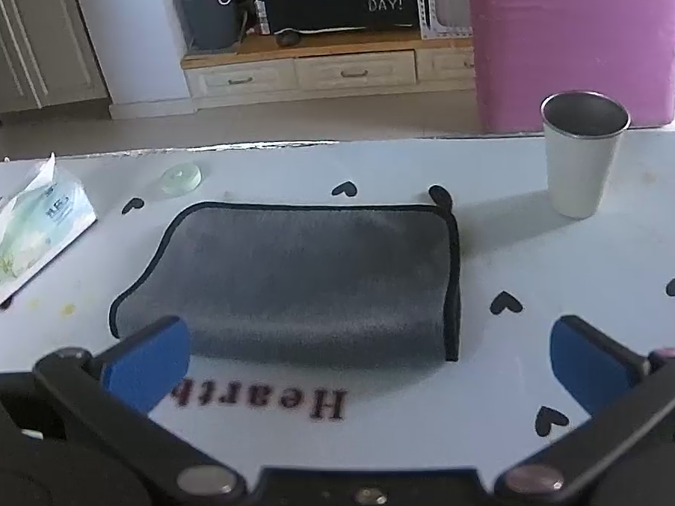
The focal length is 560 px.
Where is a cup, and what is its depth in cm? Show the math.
Position in the image: (588, 117)
Endpoints: (552, 204), (594, 92)
Size in the image = √((594 - 552)² + (204 - 92)²) = 120 px
True size ≈ 11.5 cm
Distance = focal length × true size / size in the image = 560 × 11.5 / 120 = 53.7 cm
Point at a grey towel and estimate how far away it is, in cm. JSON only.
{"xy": [302, 285], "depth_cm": 47.9}
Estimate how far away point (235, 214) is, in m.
0.564
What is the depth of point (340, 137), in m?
2.052
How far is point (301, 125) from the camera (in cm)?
216.0
